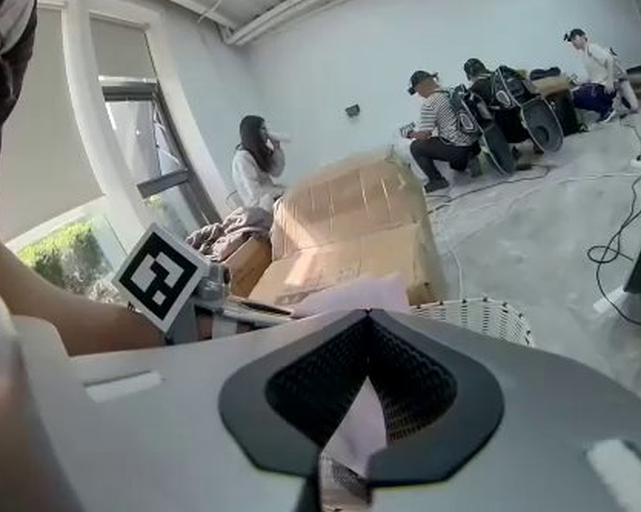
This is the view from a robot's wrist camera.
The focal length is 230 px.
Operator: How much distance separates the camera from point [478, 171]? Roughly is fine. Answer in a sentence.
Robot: Judging by eye, point [478, 171] is 1.6 m from the camera.
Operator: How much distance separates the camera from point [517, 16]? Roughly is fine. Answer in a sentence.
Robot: Judging by eye, point [517, 16] is 1.2 m from the camera.
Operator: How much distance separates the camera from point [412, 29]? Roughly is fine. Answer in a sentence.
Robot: Judging by eye, point [412, 29] is 1.7 m from the camera.
